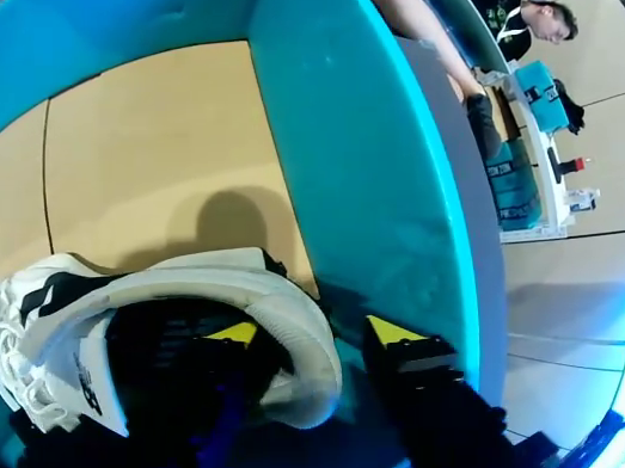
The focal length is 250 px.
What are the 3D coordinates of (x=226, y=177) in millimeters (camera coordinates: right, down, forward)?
(-64, -42, 175)

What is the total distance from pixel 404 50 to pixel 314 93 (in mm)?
278

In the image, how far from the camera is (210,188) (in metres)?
0.17

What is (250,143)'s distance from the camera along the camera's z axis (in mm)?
183

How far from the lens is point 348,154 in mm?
111

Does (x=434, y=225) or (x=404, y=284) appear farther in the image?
(x=404, y=284)

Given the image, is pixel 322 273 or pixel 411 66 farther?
pixel 411 66

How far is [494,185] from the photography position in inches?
38.73

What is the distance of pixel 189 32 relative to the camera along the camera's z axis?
14.4cm

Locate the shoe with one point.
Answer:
(147, 303)

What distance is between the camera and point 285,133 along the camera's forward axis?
167 millimetres

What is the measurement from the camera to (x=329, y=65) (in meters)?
0.10

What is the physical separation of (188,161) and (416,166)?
0.515 ft

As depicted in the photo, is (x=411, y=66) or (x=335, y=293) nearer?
(x=335, y=293)

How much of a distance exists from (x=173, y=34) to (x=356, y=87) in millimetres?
181

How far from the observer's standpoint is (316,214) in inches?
6.38

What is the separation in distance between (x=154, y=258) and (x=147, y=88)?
0.14m

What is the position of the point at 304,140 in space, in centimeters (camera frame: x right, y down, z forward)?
(-0.5, -5.7, 14.6)
